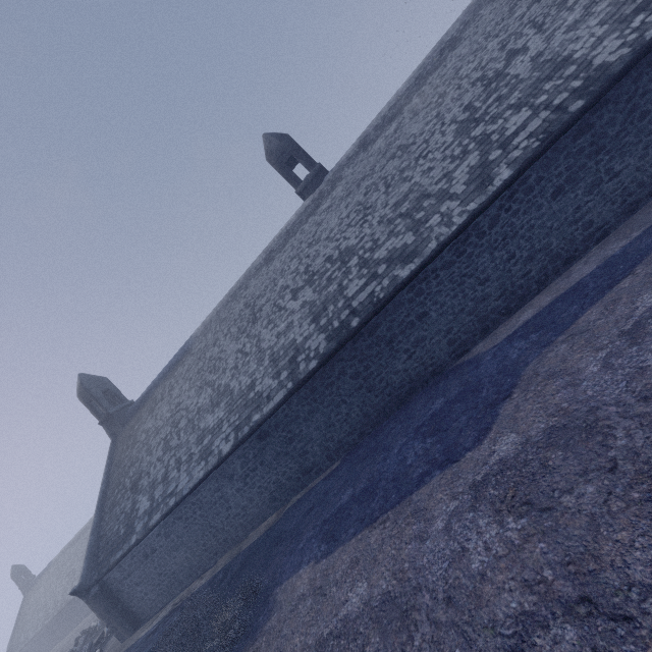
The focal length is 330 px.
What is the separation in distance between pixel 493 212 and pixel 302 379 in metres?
7.57

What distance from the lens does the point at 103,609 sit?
1466cm

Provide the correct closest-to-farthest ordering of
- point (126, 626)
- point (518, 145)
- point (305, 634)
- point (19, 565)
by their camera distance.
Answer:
point (305, 634)
point (518, 145)
point (126, 626)
point (19, 565)

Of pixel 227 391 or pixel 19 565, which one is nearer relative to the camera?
pixel 227 391

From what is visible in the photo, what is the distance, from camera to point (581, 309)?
6.67 metres

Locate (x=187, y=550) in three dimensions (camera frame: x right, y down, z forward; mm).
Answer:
(-5710, 9292, 13484)

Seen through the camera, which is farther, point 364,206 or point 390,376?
point 364,206

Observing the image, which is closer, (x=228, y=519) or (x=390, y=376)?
(x=390, y=376)

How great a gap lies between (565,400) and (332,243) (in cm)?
1011

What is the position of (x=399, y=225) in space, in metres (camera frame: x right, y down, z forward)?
(2.47, -3.36, 10.91)

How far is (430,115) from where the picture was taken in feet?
41.1

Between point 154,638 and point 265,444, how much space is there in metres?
7.82

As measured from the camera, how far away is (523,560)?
349 cm

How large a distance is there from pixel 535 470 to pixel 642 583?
5.73 ft

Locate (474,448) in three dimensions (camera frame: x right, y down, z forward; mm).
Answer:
(2613, 2164, 5746)

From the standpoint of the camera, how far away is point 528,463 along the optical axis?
4.52 m

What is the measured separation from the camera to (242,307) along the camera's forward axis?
54.1 feet

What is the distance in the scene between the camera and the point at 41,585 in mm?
48344

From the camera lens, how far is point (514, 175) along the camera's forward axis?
8609 millimetres

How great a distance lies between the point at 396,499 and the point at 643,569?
417 cm

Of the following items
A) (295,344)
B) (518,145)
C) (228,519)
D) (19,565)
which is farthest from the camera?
(19,565)

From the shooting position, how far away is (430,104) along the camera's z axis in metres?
12.9

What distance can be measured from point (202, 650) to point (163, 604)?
10.1 meters
